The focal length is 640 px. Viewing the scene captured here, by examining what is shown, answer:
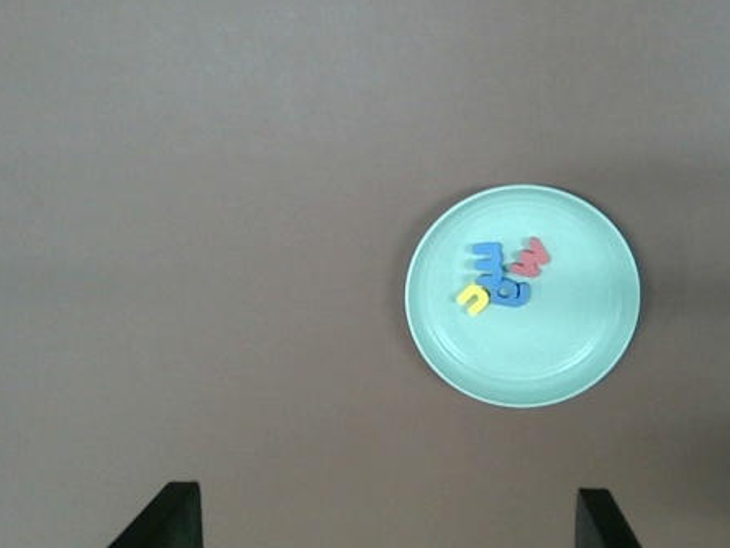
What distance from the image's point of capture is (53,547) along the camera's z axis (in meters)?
0.723

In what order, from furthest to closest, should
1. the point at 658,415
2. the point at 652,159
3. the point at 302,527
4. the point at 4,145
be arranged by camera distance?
1. the point at 302,527
2. the point at 4,145
3. the point at 658,415
4. the point at 652,159

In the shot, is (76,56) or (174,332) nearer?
(76,56)

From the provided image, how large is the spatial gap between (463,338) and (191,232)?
0.266 metres

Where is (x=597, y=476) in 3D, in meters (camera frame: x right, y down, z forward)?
(0.223, 0.194, 0.587)

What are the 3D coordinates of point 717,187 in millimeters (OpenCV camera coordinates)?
(294, -72, 502)

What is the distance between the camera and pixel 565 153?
51.9 cm

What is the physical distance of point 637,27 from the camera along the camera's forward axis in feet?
1.588

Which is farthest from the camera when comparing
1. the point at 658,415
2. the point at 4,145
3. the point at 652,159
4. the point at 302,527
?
the point at 302,527

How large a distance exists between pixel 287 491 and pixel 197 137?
14.02 inches

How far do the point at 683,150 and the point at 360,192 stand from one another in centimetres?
27.4

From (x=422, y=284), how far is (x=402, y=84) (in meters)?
0.170

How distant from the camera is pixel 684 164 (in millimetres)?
503

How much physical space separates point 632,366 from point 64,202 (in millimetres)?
541

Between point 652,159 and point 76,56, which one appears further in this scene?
point 76,56

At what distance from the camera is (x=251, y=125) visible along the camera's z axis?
562 mm

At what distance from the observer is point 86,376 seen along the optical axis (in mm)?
659

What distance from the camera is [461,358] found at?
57.3 cm

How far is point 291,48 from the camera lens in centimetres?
53.9

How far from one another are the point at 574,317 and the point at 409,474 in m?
0.227

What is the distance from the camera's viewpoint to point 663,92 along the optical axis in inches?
19.37

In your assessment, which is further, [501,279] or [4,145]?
[4,145]

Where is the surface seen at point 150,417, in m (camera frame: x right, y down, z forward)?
(-0.213, 0.144, 0.658)
